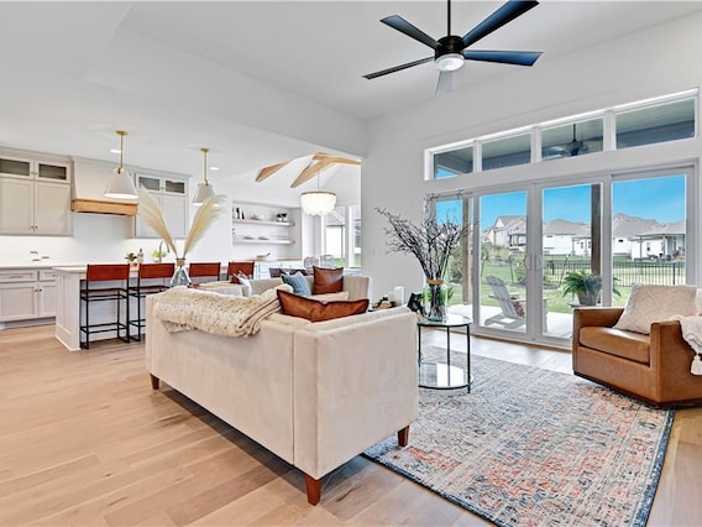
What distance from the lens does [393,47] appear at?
4.01 meters

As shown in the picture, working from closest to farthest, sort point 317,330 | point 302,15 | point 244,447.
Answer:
point 317,330, point 244,447, point 302,15

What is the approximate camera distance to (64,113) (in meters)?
4.14

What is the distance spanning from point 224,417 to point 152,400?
3.40ft

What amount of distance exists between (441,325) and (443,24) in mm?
2883

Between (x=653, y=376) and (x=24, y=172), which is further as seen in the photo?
(x=24, y=172)

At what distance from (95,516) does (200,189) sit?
4358 mm

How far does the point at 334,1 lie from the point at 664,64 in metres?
3.28

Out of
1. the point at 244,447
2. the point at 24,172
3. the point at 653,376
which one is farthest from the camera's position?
the point at 24,172

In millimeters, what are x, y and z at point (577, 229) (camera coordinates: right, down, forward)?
(2618, -394, 4501)

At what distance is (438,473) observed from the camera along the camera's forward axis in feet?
6.48

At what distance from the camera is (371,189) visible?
248 inches

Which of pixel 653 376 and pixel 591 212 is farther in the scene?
pixel 591 212

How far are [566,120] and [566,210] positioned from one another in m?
1.04

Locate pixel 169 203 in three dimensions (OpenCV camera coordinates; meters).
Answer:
(-3.46, -1.14, 7.09)

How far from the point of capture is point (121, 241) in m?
6.83

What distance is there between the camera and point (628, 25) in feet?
12.6

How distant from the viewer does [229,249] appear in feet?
27.5

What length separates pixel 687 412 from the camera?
277cm

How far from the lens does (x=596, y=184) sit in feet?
14.2

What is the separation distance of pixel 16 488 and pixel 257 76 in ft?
14.3

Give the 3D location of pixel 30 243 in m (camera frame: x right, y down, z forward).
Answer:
(-5.14, -0.33, 5.86)

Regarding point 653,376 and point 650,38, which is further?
point 650,38
